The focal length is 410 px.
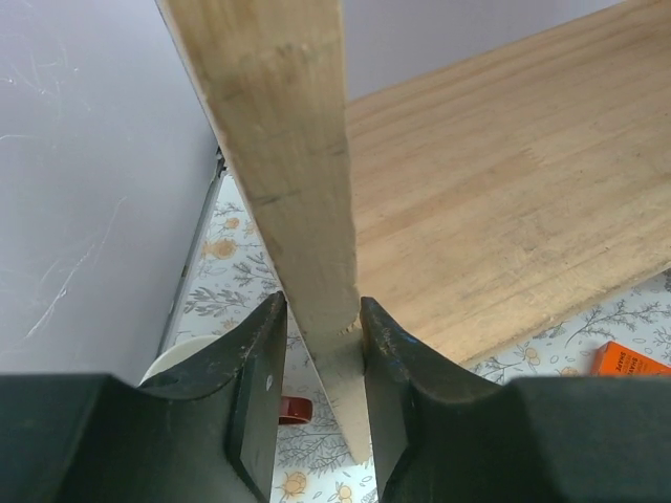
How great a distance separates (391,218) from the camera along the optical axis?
239 millimetres

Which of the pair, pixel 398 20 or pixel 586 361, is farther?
pixel 398 20

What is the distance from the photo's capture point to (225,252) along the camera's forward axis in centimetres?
50.3

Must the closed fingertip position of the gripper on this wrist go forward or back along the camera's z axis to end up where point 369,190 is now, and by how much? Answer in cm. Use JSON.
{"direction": "forward", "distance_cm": 10.2}

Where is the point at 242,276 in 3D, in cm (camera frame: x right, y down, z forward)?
(-9.9, 2.4, 48.3)

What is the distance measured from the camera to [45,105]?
310 millimetres

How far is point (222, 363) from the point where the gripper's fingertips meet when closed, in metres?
0.068

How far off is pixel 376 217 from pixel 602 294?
122 mm

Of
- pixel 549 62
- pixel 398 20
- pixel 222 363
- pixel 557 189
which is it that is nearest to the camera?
pixel 222 363

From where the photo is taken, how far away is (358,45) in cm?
47.4

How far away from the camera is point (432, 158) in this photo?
0.261 metres

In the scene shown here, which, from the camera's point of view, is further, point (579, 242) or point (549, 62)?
point (549, 62)

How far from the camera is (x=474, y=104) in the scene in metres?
0.284

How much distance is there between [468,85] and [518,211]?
0.114 meters

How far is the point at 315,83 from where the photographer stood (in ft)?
0.207

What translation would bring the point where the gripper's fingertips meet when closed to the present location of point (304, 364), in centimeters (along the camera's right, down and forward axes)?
(-2.2, 9.3, 27.0)

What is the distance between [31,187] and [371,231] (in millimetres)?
255

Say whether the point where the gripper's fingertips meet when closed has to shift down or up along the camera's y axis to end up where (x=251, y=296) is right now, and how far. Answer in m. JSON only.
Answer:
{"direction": "down", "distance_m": 0.028}

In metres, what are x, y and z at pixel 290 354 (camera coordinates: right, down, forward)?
(-0.008, 0.022, 0.090)

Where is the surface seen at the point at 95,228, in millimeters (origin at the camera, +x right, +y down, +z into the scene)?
(-210, -24, 371)

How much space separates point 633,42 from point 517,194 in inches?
7.01

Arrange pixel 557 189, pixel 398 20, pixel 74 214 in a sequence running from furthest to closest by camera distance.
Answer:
pixel 398 20, pixel 74 214, pixel 557 189

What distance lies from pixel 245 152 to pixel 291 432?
0.188 ft

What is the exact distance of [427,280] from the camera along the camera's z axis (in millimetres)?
218

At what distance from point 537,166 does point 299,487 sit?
1.051ft

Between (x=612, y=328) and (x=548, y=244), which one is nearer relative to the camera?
(x=548, y=244)

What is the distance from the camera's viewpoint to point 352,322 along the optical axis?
11.6cm
